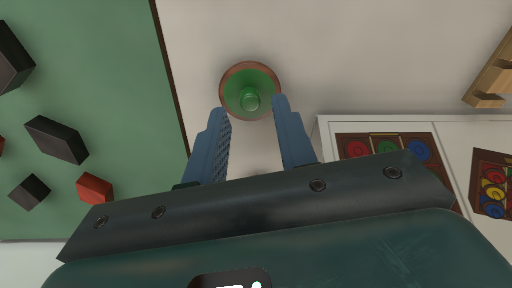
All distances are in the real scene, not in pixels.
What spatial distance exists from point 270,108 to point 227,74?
0.046m

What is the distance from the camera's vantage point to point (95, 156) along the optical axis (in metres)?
0.220

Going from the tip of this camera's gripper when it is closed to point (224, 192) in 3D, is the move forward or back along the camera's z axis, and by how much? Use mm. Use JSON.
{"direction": "back", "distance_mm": 85}

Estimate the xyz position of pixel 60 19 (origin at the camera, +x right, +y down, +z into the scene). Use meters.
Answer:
(-0.137, -0.087, 0.143)

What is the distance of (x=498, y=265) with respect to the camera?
37 mm

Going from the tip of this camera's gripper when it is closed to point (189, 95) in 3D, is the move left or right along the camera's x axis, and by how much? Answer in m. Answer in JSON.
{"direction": "left", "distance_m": 0.055}

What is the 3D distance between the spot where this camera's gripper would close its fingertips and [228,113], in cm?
4.8

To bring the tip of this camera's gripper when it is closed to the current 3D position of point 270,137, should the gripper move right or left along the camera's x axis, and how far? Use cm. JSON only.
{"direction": "right", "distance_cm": 1.9}

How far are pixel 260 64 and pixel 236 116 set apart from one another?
5.0 centimetres

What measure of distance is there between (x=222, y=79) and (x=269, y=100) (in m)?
0.042

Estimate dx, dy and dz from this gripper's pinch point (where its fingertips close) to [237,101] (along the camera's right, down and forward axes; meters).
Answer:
(-0.012, -0.013, 0.023)

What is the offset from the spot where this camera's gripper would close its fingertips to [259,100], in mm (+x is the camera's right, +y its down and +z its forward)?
(7, -10, 7)

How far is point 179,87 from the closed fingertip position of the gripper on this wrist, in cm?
7.1

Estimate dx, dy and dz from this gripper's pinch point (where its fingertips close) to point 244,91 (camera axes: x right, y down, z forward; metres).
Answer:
(-0.005, -0.017, 0.008)

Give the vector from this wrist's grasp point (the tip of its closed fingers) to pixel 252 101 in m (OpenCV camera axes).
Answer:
(0.001, -0.009, 0.006)

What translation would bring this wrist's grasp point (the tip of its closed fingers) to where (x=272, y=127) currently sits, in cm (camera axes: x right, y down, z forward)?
(2.1, 0.7, 5.4)

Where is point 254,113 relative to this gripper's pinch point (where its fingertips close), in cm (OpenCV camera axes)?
(0.3, -0.4, 3.1)

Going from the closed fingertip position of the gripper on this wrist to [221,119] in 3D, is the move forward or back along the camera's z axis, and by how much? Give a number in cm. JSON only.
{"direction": "back", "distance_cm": 1.9}

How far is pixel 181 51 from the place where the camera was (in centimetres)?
15.8

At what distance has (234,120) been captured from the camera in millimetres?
198
